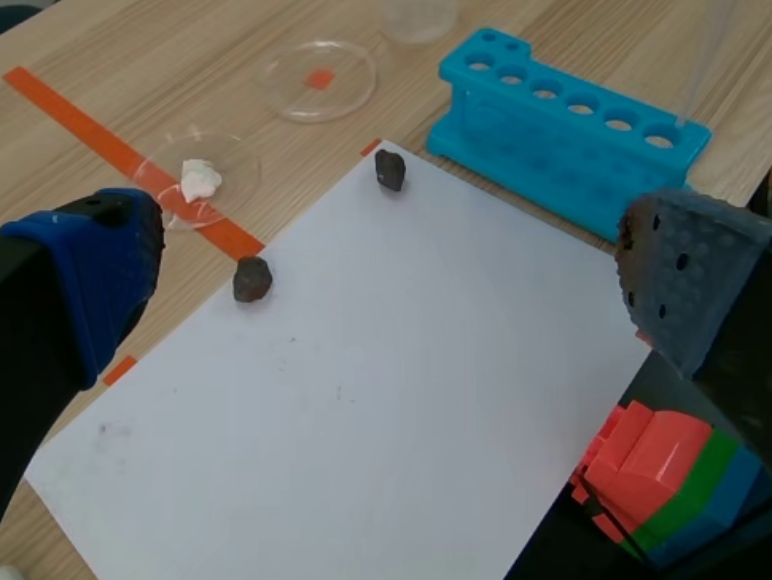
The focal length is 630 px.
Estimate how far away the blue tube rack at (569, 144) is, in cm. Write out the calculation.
True size ≈ 8.0 cm
Edge pixels: (528, 199), (585, 80)
Apparent size = √((585 - 528)² + (199 - 80)²) = 132 px
Distance from the camera = focal length × true size / apparent size = 630 × 8.0 / 132 = 38.2 cm
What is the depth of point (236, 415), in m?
0.33
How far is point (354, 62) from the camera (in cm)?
50.0
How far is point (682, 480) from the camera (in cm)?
29.5
